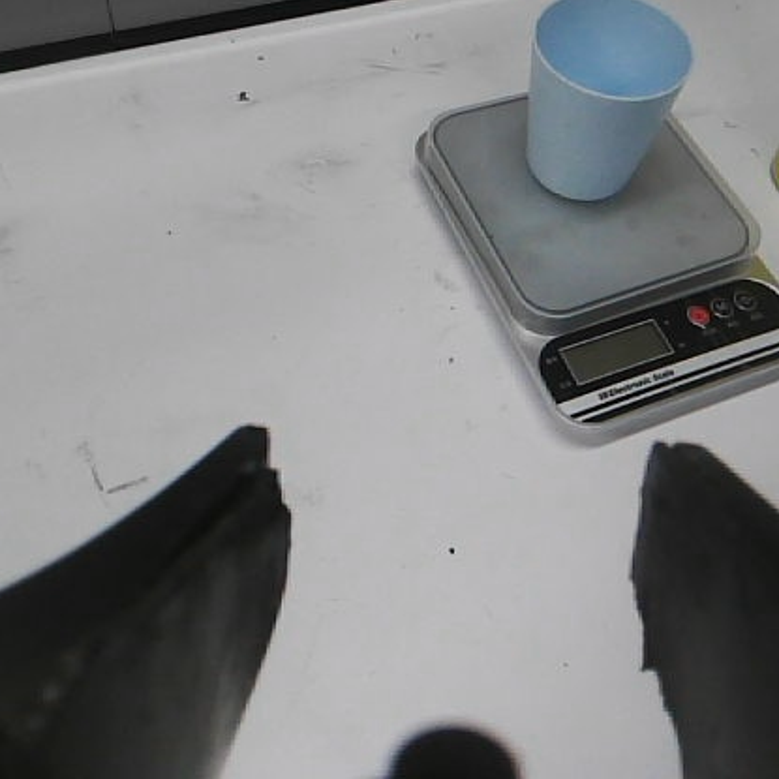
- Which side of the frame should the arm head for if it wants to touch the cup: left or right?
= right
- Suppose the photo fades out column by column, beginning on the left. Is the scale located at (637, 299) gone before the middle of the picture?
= no
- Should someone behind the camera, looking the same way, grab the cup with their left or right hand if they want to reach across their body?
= left
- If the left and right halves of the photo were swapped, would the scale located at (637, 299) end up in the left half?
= yes
